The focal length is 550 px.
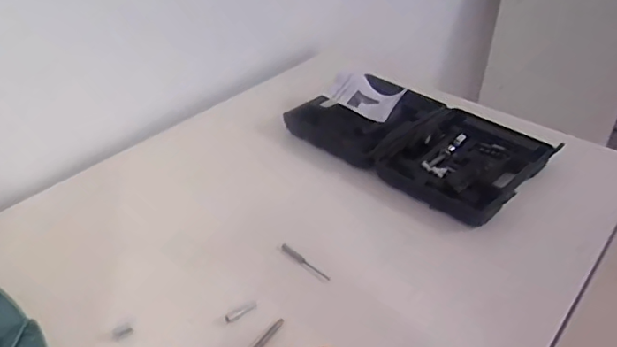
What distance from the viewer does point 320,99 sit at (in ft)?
2.67

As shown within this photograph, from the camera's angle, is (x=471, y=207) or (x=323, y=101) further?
(x=323, y=101)

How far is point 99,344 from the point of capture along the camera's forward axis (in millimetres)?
515

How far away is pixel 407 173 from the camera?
71.1 cm

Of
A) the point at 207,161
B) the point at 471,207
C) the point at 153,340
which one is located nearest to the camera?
the point at 153,340

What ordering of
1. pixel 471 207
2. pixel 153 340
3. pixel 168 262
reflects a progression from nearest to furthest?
1. pixel 153 340
2. pixel 168 262
3. pixel 471 207

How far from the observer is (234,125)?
77.4 cm

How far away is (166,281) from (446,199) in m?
0.35

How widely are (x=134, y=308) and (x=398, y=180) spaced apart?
13.78 inches

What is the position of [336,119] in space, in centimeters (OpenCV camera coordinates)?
(4.0, -7.9, 79.6)

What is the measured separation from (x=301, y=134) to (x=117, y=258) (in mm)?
324

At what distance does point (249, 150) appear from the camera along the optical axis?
768 millimetres

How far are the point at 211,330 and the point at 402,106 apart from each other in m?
0.46

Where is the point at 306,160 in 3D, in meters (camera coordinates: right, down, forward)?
(-0.003, -0.018, 0.761)

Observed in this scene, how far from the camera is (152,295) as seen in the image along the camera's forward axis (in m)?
0.55

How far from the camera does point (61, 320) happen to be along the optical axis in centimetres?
52.6

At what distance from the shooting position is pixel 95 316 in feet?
1.74

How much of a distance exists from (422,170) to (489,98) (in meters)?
1.33

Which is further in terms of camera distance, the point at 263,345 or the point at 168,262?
the point at 168,262

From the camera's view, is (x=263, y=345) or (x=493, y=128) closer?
(x=263, y=345)

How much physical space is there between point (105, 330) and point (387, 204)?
353 millimetres

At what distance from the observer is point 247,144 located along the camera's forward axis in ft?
2.53

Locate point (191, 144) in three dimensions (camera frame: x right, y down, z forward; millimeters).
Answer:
(-161, -40, 754)
